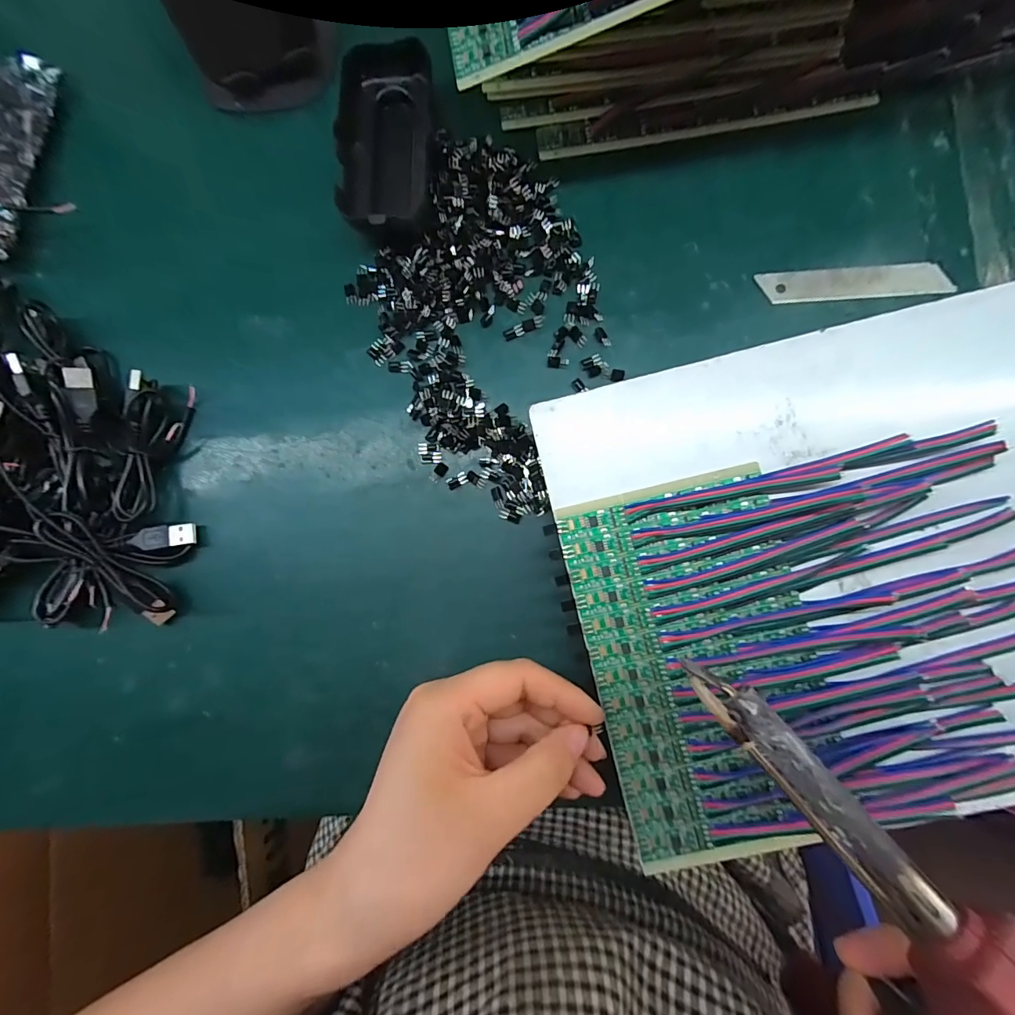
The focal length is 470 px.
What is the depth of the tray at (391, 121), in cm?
27.7
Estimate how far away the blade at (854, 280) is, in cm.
25.8
